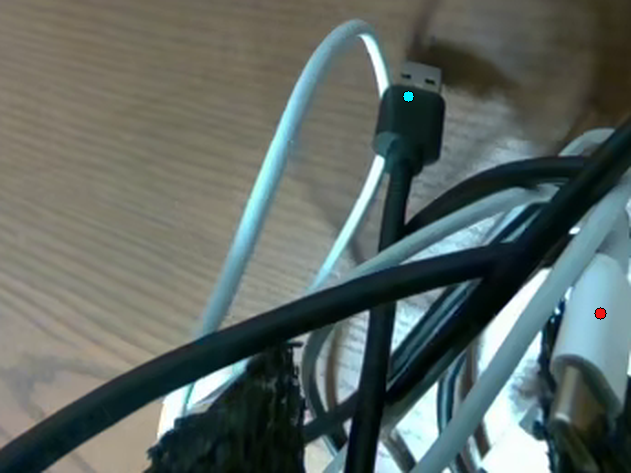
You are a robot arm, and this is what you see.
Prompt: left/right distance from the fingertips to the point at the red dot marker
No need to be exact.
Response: 1 inch right

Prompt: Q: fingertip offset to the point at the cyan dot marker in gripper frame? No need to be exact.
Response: 0 inches right; 1 inch up; 2 inches forward

